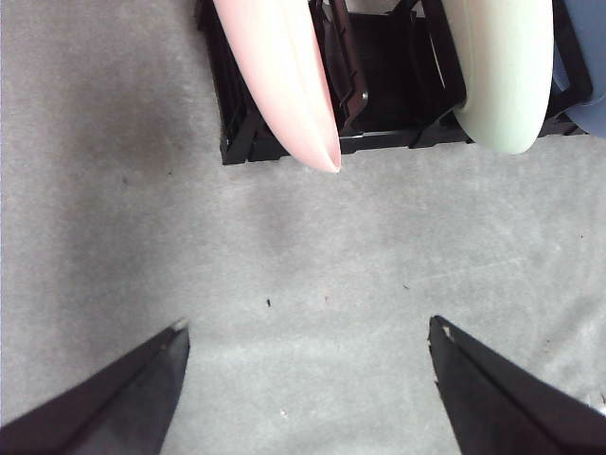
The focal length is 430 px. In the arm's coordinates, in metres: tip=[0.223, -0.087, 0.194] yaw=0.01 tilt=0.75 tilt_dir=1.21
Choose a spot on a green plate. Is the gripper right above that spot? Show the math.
Green plate: pixel (503, 66)
Going straight down, the gripper lands at: (225, 355)
Error right in the picture ~ 0.118 m
Error up in the picture ~ 0.145 m
Picture right, in the arm's axes = (cos(yaw), sin(yaw)) = (cos(0.01), sin(0.01)) = (1.000, 0.010)
Picture up, in the arm's axes = (-sin(yaw), cos(yaw)) = (-0.010, 1.000)
Move = error right * picture right + error up * picture up = 0.118 * (1.000, 0.010) + 0.145 * (-0.010, 1.000) = (0.117, 0.146) m
New position = tip + move = (0.223, -0.087) + (0.117, 0.146) = (0.340, 0.059) m
Length of the move = sqrt(0.117**2 + 0.146**2) = 0.187 m
Lined up (within 0.02 m)? 0.187 >= 0.02, so no
